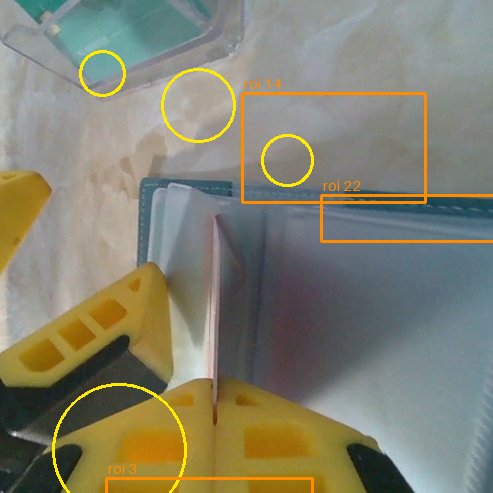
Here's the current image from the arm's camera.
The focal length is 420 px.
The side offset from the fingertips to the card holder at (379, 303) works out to 39mm right.
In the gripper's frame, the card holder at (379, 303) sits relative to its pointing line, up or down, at 18mm up.
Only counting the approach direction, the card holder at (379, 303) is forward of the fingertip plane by 12mm.
